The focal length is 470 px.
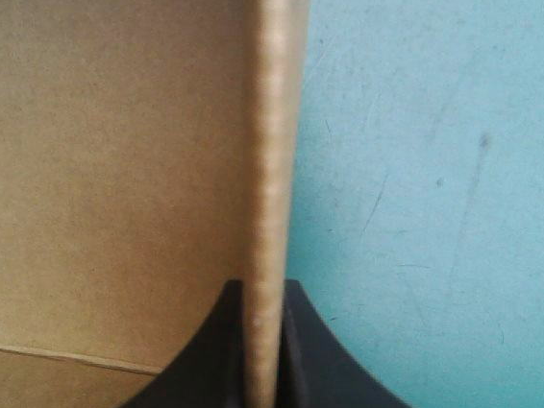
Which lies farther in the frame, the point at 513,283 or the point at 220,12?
the point at 513,283

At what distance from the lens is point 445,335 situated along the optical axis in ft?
0.985

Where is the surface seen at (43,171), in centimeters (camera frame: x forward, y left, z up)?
(17.0, 8.2, 1.2)

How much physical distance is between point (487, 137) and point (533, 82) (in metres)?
0.046

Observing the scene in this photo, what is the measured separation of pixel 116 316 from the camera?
0.619ft

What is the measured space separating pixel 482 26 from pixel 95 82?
10.02 inches

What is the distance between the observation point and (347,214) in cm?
30.3

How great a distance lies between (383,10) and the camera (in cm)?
30.8

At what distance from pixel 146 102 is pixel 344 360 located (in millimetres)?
111

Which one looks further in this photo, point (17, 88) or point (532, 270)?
point (532, 270)

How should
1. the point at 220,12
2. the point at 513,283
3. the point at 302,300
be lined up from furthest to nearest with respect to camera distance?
the point at 513,283
the point at 220,12
the point at 302,300

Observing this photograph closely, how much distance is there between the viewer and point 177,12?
0.490ft

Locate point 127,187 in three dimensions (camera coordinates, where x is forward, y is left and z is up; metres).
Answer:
(0.170, 0.052, 0.006)

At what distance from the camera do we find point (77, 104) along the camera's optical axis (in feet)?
0.526

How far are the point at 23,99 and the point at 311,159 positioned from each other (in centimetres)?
18.1

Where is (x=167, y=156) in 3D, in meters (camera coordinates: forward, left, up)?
(0.165, 0.037, 0.017)

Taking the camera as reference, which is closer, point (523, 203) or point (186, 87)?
point (186, 87)

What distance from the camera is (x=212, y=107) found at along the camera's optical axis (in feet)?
0.521

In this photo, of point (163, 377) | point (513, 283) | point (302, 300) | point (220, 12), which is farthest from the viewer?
point (513, 283)

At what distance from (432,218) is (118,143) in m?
0.209

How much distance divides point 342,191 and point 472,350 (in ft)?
0.409

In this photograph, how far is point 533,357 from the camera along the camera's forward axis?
30.0 cm

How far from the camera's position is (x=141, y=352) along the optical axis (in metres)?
0.194
